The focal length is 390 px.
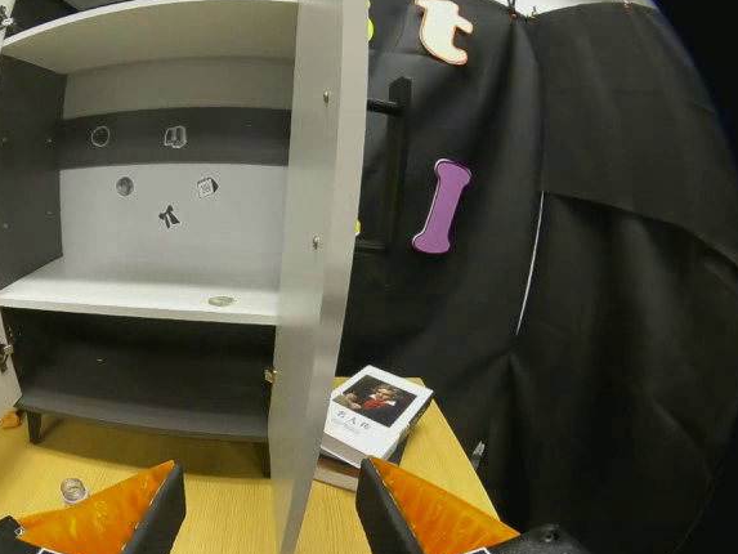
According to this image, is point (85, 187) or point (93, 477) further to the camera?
point (85, 187)

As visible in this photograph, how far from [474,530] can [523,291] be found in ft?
3.97

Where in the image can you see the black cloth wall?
(598, 267)

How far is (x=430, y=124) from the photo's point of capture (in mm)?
990

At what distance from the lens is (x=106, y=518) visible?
74mm

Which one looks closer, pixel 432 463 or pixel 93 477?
pixel 93 477

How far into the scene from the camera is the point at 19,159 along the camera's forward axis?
0.39 meters

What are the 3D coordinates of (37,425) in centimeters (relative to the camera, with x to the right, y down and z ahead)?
(-55.8, 27.8, 43.7)

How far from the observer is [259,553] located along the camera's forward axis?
38.3cm

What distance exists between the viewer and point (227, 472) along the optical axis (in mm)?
530

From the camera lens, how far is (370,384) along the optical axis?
71.1 centimetres

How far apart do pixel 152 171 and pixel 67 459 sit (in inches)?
23.54

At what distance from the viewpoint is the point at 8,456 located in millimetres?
372

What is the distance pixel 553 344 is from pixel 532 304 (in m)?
0.16

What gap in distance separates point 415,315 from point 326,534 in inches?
30.51

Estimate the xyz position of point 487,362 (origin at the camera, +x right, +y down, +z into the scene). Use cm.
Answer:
(41.7, 30.5, 125.0)

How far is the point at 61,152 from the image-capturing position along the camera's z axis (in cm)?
51.3
